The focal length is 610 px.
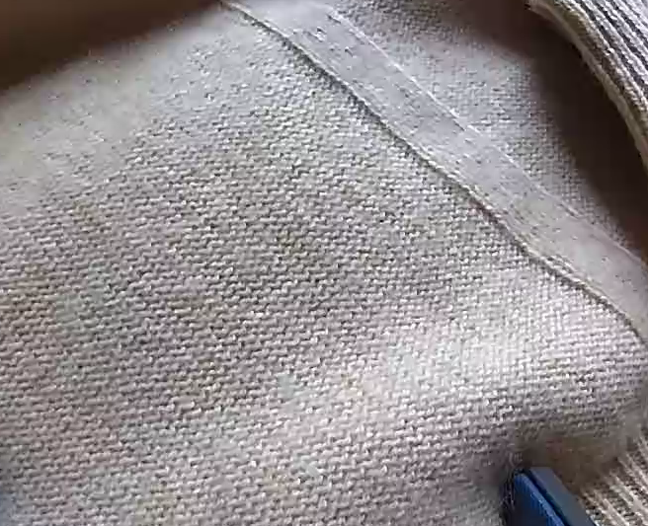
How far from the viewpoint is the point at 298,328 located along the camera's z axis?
0.12 meters

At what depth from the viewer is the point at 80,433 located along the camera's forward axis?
0.348 feet

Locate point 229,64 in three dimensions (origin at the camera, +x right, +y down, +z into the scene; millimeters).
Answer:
(-23, -50, 145)

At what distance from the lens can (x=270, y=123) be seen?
136mm

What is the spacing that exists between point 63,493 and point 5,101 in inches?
3.99

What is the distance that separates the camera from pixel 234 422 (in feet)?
0.36

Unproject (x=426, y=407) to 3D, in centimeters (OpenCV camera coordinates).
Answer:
(1.9, 2.6, 11.0)

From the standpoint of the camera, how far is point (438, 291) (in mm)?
125

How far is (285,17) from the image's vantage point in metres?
0.16

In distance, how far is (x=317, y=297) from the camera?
12.2 cm

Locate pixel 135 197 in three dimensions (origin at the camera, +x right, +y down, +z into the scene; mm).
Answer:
(-40, -14, 125)

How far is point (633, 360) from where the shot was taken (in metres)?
0.12

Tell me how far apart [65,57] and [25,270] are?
6.7cm

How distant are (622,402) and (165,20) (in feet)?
0.49

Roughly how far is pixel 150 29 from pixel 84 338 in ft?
0.29

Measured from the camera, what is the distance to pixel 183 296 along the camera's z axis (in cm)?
11.8

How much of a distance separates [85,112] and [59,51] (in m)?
0.03

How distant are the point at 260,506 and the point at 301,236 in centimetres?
5.5
